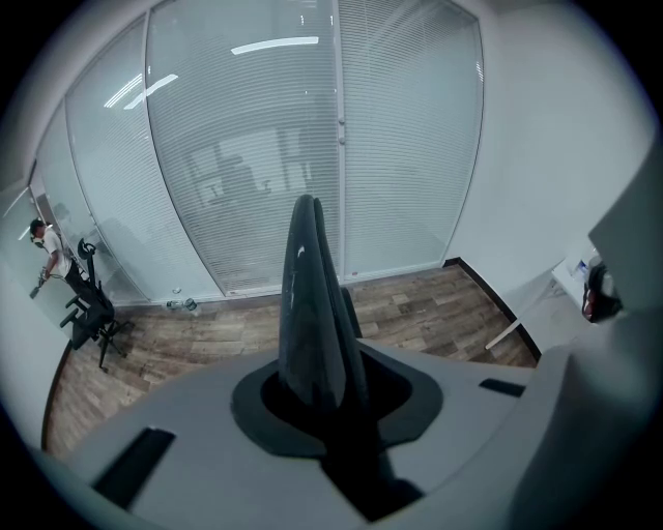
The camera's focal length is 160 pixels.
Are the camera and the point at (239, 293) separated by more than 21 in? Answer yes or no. yes
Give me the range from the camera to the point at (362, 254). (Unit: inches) approx. 50.3 in
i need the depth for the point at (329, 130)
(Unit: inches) approx. 27.2 in
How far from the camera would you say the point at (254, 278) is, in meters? approx. 1.264 m
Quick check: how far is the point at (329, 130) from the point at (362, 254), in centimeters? approx. 90.0 cm
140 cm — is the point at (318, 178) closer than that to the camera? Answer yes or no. yes
